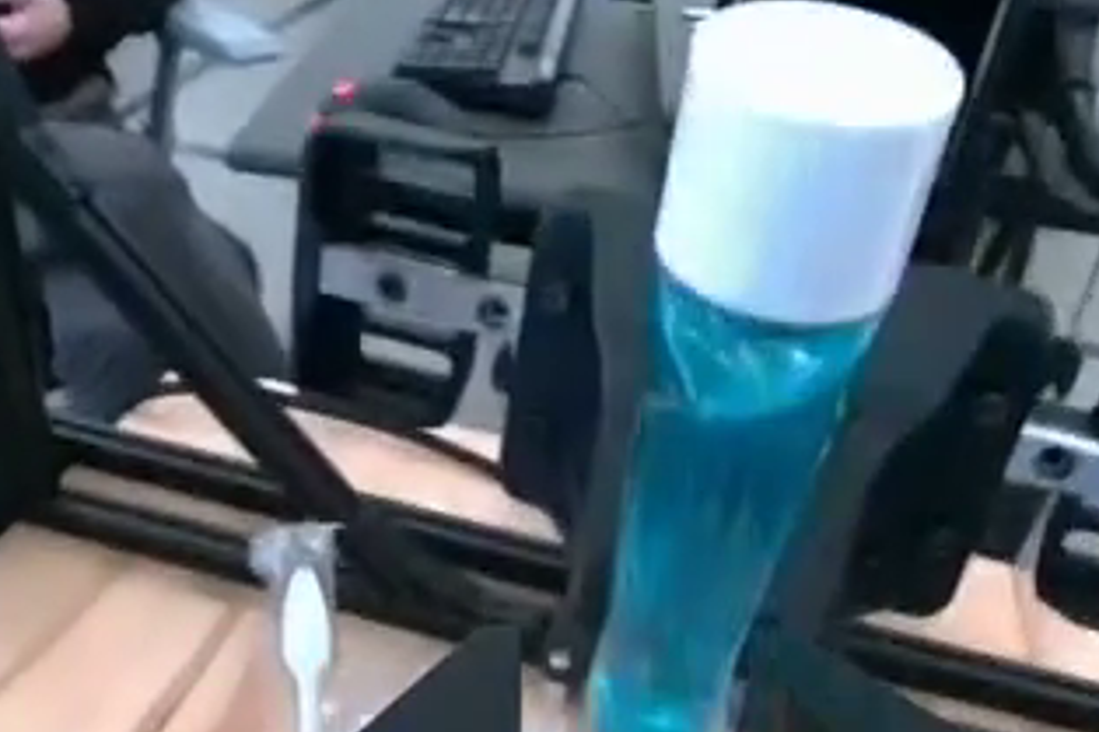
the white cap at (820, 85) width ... 21 mm.
